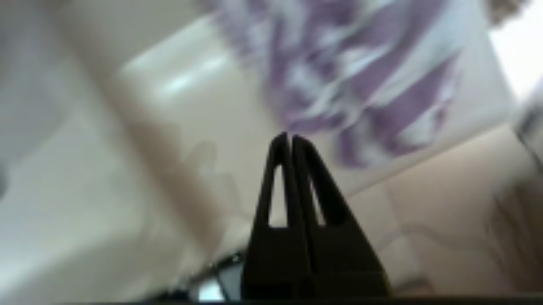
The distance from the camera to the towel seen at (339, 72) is 25.3 cm.
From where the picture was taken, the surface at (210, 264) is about 37.4 cm away.
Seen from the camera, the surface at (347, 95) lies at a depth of 25.6 cm.
